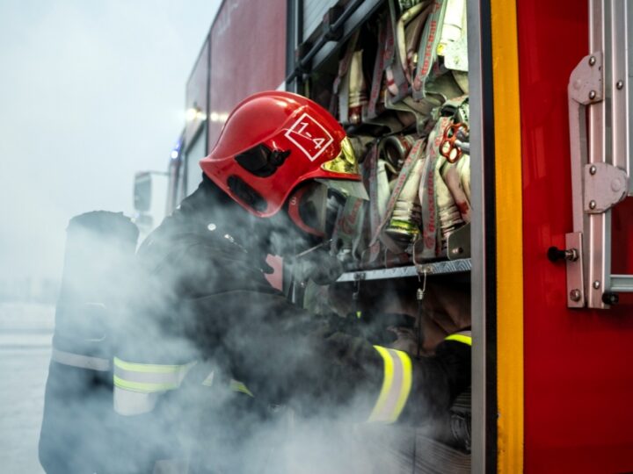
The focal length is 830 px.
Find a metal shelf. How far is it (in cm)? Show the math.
Position in the image: (409, 270)
Edge pixels: (337, 281), (470, 263)
Span in the image = sqrt((470 - 337)^2 + (281 - 263)^2) = 134 px
Actual span ≈ 30.0 cm
Depth = focal length * actual span / span in the image = 830 * 30.0 / 134 = 185.8 cm
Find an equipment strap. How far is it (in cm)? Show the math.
Position in the image: (429, 192)
Edge pixels: (427, 257), (441, 117)
Span in the image = sqrt((441 - 427)^2 + (257 - 117)^2) = 141 px
Actual span ≈ 33.0 cm
Depth = focal length * actual span / span in the image = 830 * 33.0 / 141 = 194.3 cm
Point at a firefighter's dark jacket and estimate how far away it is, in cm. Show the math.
Position in the image: (262, 322)
Edge pixels: (138, 256), (436, 412)
Span in the image = sqrt((436 - 138)^2 + (412 - 256)^2) = 336 px
Actual span ≈ 63.4 cm
Depth = focal length * actual span / span in the image = 830 * 63.4 / 336 = 156.6 cm
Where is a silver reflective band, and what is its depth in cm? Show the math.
Position in the image: (392, 385)
Edge pixels: (386, 422), (398, 350)
Span in the image = sqrt((398 - 386)^2 + (422 - 350)^2) = 73 px
Actual span ≈ 13.4 cm
Depth = focal length * actual span / span in the image = 830 * 13.4 / 73 = 152.4 cm
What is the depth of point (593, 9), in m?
1.42
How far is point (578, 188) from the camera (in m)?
1.38
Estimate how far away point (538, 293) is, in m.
1.36
